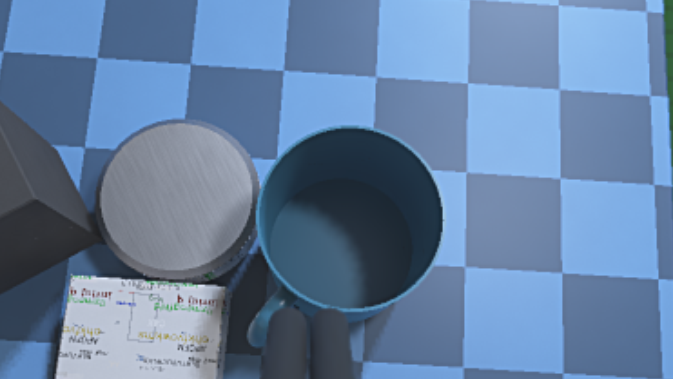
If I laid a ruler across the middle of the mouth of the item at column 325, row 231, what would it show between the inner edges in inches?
3 inches.
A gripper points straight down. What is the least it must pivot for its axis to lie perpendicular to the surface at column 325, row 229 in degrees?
0 deg.
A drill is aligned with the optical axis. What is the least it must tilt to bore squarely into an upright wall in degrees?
77 deg.
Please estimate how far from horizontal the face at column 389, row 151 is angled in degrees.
90 deg.
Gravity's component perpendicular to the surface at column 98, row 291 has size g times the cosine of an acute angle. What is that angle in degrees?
0 deg.
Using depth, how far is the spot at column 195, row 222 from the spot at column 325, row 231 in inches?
3 inches.
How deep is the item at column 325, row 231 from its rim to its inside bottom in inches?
4 inches.
